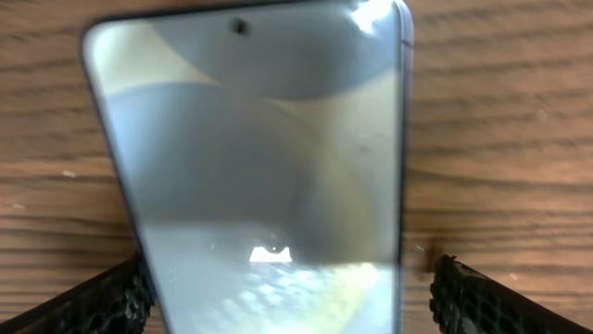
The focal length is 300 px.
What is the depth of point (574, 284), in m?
0.10
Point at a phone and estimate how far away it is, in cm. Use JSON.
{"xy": [250, 93], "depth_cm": 7.5}
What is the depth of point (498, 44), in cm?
7.8
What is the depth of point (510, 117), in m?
0.09
